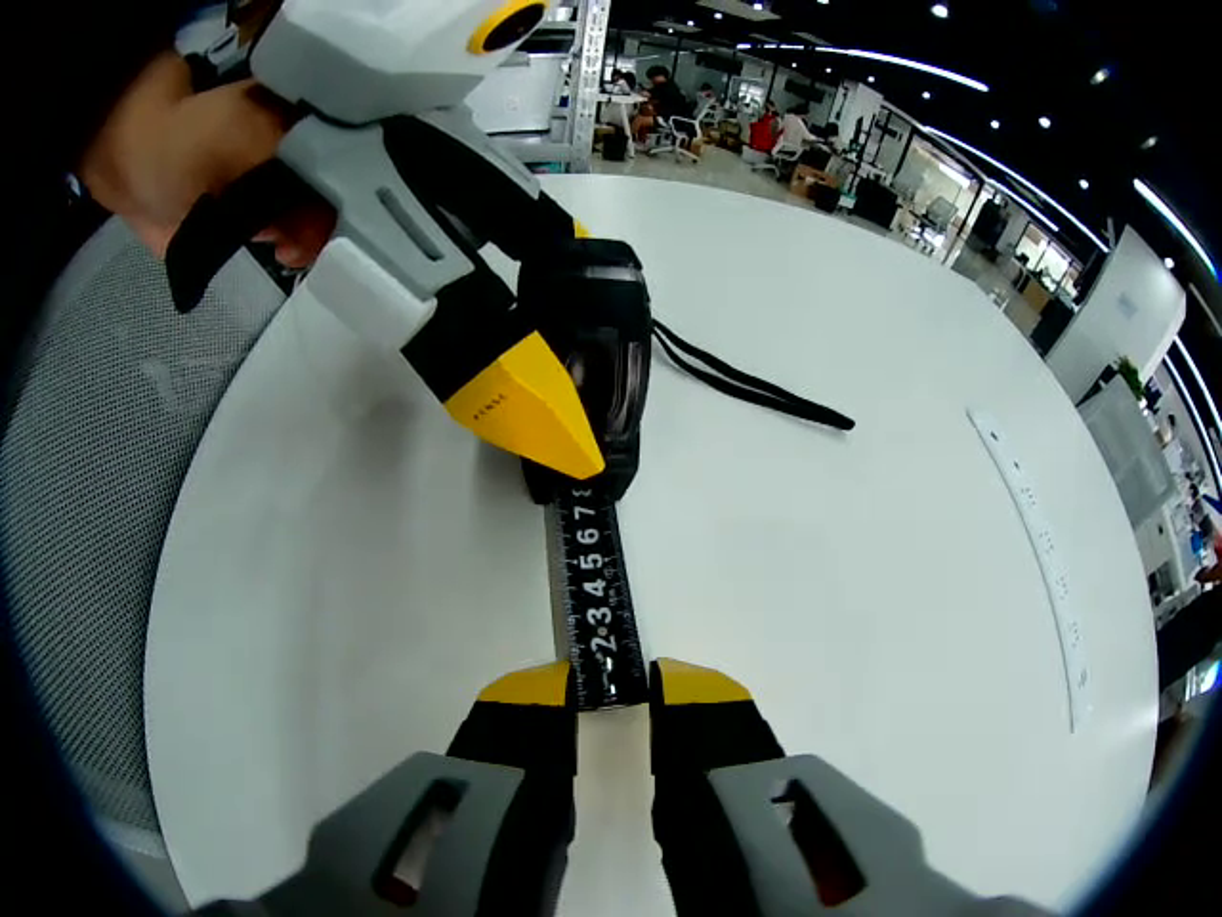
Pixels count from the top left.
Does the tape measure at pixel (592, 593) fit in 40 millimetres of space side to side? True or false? true
